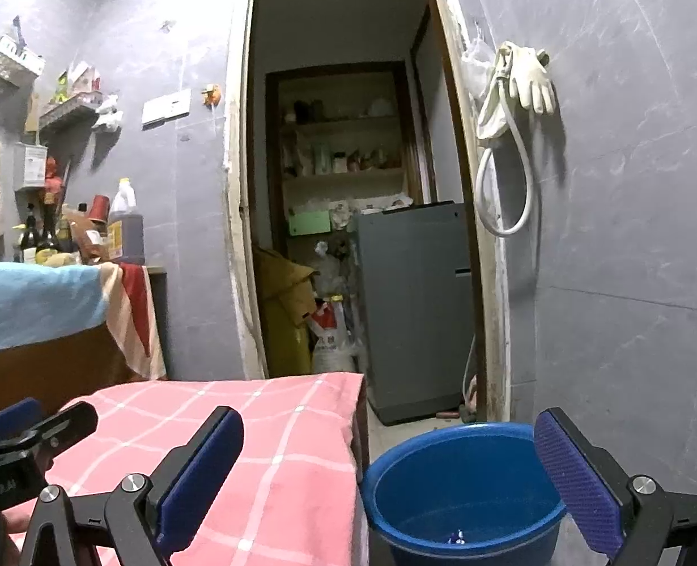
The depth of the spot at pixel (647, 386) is 18.0 inches.
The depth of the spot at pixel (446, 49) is 38.2 inches.
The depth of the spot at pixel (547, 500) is 13.7 inches.
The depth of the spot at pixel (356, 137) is 86.2 inches.
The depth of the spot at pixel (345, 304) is 74.2 inches.
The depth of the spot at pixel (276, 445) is 12.7 inches.
